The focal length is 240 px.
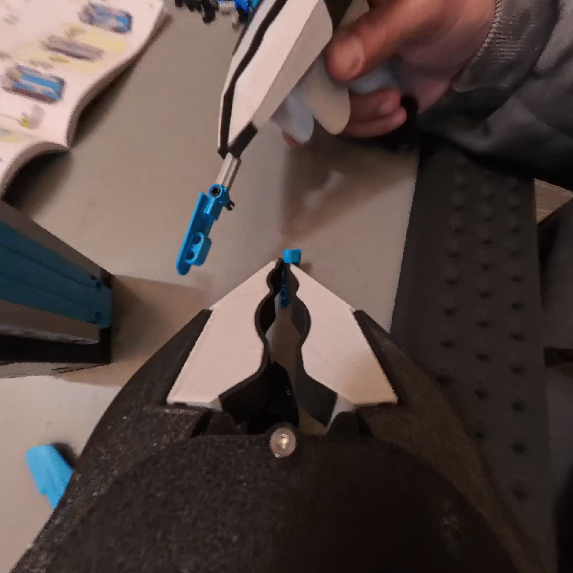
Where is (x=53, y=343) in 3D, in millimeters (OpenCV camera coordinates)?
(-96, 24, 99)

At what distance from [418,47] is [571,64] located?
116 mm

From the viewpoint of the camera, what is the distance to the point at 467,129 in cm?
20.8

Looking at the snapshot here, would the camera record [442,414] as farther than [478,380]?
No

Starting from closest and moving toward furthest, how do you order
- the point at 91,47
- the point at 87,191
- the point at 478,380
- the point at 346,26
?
the point at 346,26 → the point at 478,380 → the point at 87,191 → the point at 91,47

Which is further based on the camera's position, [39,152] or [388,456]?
[39,152]

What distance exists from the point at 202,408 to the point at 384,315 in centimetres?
14.1

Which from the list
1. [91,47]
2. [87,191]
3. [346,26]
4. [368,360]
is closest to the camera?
[368,360]

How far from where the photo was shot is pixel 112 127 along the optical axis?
0.189m

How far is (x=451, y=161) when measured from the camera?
200 mm

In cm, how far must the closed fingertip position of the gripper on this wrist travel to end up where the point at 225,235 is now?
5.4

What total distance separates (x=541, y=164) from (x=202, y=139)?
29.3cm

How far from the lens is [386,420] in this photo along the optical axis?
0.059m

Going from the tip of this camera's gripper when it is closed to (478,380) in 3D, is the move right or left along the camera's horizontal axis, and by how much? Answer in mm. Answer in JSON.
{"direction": "right", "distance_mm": 114}

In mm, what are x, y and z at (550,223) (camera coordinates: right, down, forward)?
(244, -59, 223)

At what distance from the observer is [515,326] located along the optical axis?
15.7 centimetres

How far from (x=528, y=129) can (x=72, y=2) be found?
410 millimetres

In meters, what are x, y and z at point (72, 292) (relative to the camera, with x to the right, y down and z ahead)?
(-0.092, 0.003, 0.104)

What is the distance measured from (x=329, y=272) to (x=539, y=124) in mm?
199

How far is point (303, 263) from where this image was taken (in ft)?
0.573

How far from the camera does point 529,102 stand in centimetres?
18.0

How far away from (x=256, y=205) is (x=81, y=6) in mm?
255

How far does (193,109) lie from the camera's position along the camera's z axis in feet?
0.674

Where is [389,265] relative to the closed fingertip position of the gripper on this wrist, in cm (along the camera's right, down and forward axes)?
(7.9, -0.2, 3.1)

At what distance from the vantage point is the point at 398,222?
19.7 centimetres

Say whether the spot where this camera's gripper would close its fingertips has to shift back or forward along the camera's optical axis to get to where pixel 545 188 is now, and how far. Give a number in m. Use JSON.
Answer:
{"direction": "forward", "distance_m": 0.103}

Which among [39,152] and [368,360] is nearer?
[368,360]
